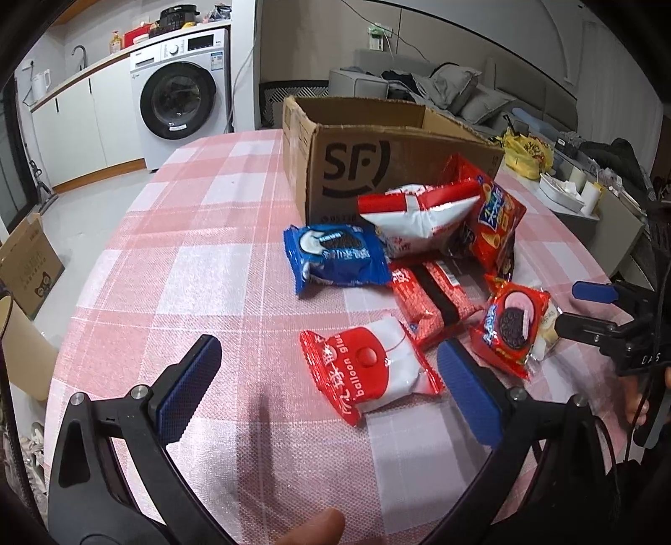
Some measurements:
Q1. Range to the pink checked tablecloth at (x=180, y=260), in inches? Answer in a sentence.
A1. In this image, the depth of the pink checked tablecloth at (x=180, y=260) is roughly 9.9 inches.

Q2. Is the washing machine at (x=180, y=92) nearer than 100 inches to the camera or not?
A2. Yes

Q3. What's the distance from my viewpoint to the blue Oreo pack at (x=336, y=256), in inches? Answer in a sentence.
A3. By my estimate, the blue Oreo pack at (x=336, y=256) is 9.0 inches from the camera.

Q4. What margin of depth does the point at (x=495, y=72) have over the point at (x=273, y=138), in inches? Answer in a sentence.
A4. Depth-wise, the point at (x=495, y=72) exceeds the point at (x=273, y=138) by 53.8 inches.

